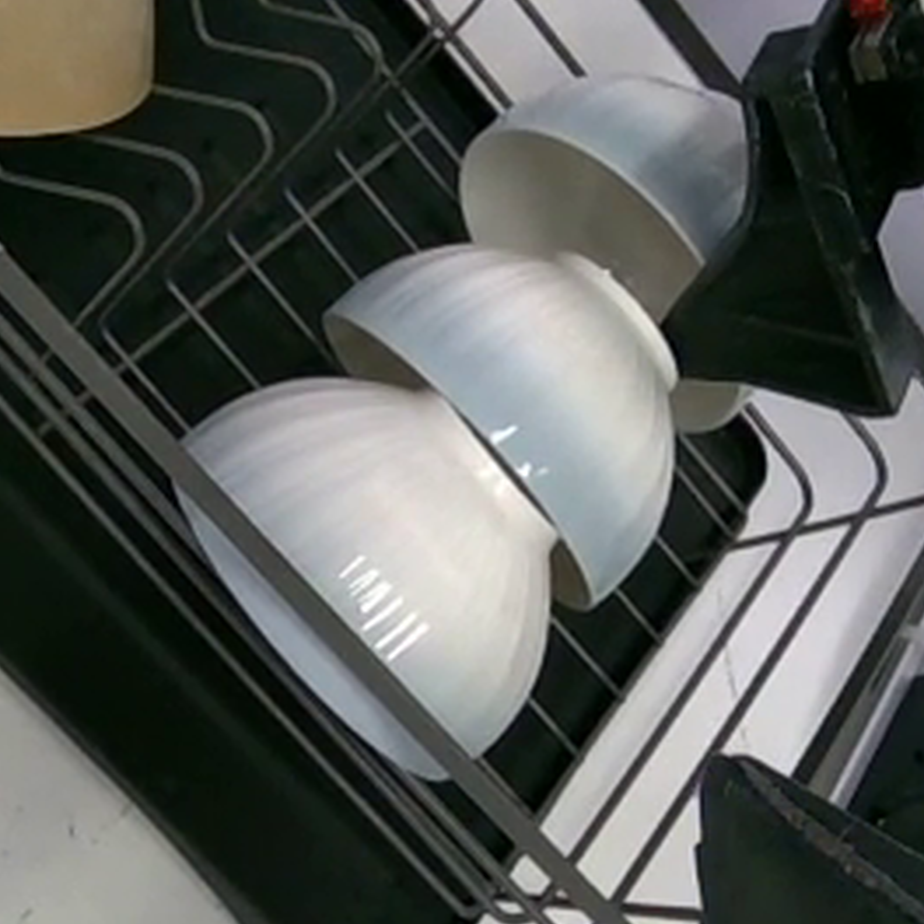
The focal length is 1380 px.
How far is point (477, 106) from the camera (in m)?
0.516
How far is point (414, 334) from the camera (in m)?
0.358
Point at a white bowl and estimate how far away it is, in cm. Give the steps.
Location: (537, 344)
Endpoints: (418, 256), (661, 518)
Size in the image = sqrt((661 - 418)**2 + (518 - 256)**2) = 357 px
Actual size ~ 9.8 cm
Distance from the camera = focal length * actual size / size in the image = 1380 * 9.8 / 357 = 37.9 cm
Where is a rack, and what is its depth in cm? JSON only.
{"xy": [316, 61], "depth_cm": 40.0}
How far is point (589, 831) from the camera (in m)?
0.511
